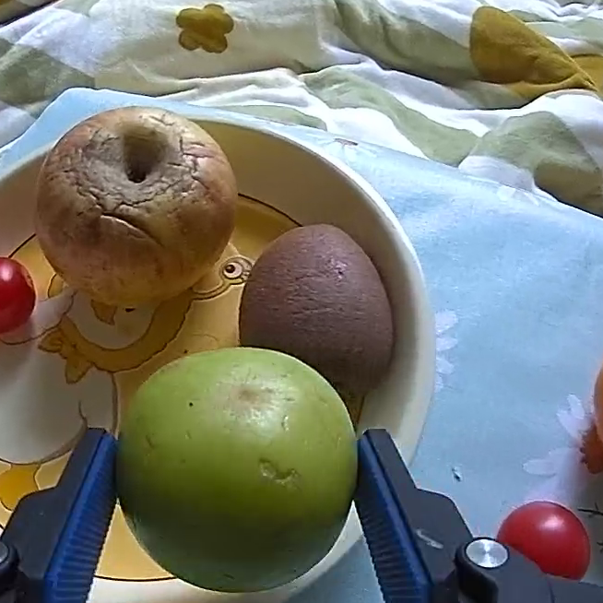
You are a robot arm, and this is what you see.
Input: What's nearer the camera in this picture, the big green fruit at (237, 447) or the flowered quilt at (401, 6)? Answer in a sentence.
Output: For the big green fruit at (237, 447) versus the flowered quilt at (401, 6), closer to the camera is the big green fruit.
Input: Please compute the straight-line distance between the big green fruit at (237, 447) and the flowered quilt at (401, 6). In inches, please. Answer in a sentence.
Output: The big green fruit at (237, 447) and the flowered quilt at (401, 6) sit about 24.2in from each other.
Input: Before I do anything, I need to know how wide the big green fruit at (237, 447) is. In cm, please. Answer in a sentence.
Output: From the image, the width of the big green fruit at (237, 447) is estimated at 4.7cm.
